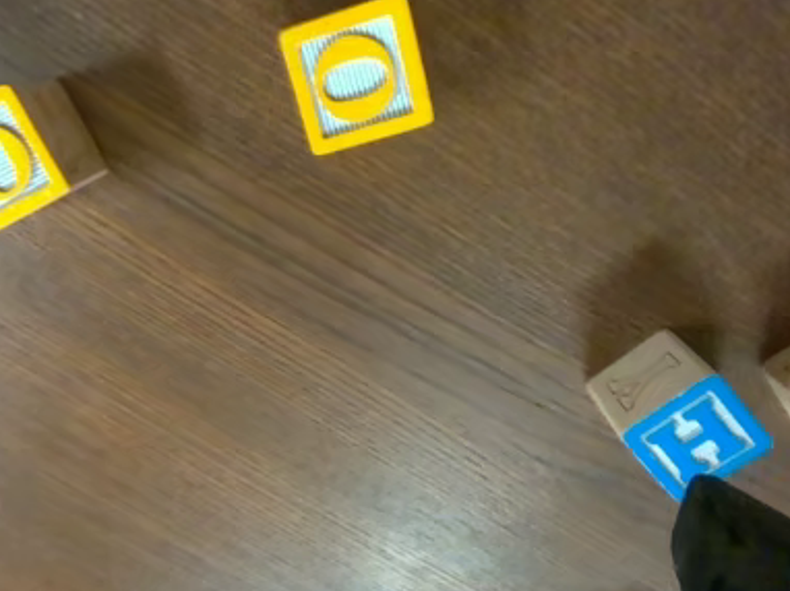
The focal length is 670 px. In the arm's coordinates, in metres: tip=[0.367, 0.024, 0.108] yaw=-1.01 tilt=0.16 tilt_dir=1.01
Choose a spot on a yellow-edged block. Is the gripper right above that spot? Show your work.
Yellow-edged block: pixel (354, 44)
Spot straight below the gripper: (326, 283)
Error right in the picture ≈ 0.006 m
Error up in the picture ≈ 0.068 m
Picture right, in the arm's axes = (cos(yaw), sin(yaw)) = (cos(-1.01), sin(-1.01)) = (0.532, -0.847)
Picture up, in the arm's axes = (-sin(yaw), cos(yaw)) = (0.847, 0.532)
Move = error right × picture right + error up × picture up = 0.006 × (0.532, -0.847) + 0.068 × (0.847, 0.532) = (0.061, 0.031) m
Goal = tip + move = (0.367, 0.024) + (0.061, 0.031) = (0.428, 0.055) m
Length of the move = √(0.061² + 0.031²) = 0.068 m
Lined up (within 0.02 m)? 0.068 ≥ 0.02, so no
